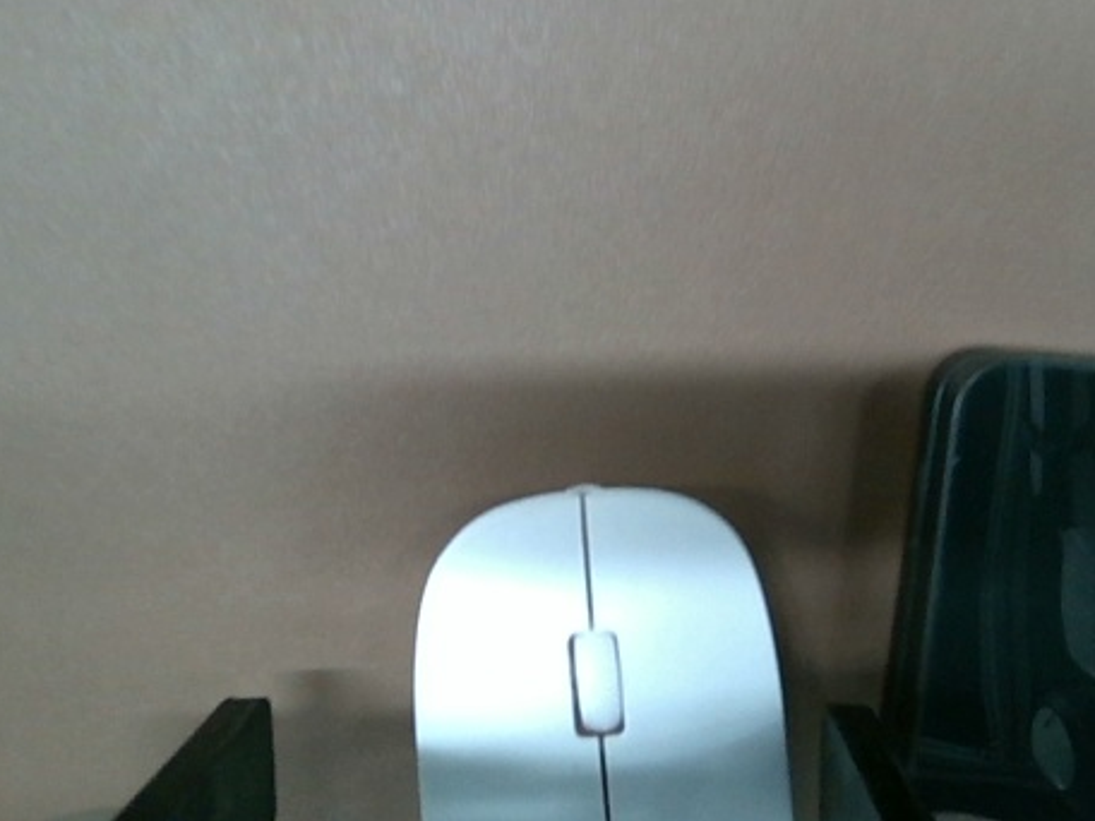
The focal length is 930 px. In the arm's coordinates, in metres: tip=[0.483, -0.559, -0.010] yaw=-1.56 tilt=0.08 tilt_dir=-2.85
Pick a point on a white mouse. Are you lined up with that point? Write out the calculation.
White mouse: pixel (596, 680)
Where the gripper would land: (549, 724)
Offset right in the picture ≈ 0.008 m
Offset up in the picture ≈ 0.019 m
Picture right, in the arm's axes = (cos(yaw), sin(yaw)) = (cos(-1.56), sin(-1.56)) = (0.011, -1.000)
Picture up, in the arm's axes = (-sin(yaw), cos(yaw)) = (1.000, 0.011)
Move = offset right · picture right + offset up · picture up = 0.008 · (0.011, -1.000) + 0.019 · (1.000, 0.011) = (0.019, -0.008) m
Target = tip + move = (0.483, -0.559) + (0.019, -0.008) = (0.502, -0.567) m
Distance to move = √(0.019² + (-0.008)²) = 0.021 m
Lined up (within 0.02 m)? 0.021 ≥ 0.02, so no
